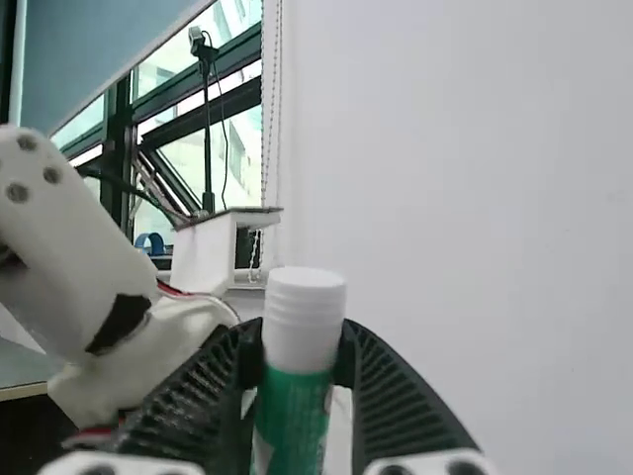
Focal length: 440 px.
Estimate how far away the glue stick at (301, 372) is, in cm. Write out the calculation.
Physical size ≈ 1.7 cm
Edges: (264, 369), (330, 375)
Size in the image = √((330 - 264)² + (375 - 369)²) = 66 px
Depth = focal length × physical size / size in the image = 440 × 1.7 / 66 = 11.3 cm
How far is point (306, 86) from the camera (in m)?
0.649
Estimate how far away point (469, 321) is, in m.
0.448
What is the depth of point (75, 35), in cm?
147.6
